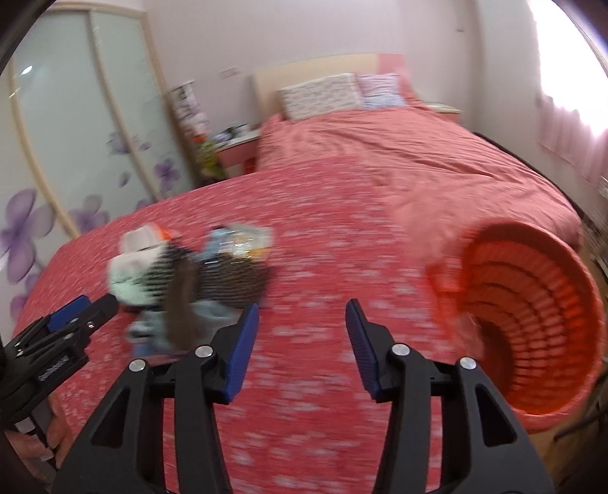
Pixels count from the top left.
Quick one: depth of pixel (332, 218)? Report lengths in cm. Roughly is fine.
30 cm
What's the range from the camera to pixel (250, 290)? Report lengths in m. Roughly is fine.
0.22 m
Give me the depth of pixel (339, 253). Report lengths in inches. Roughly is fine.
10 in
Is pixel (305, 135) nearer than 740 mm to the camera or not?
nope
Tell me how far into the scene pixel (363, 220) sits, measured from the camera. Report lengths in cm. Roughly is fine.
29 cm
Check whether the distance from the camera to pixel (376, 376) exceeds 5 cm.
yep
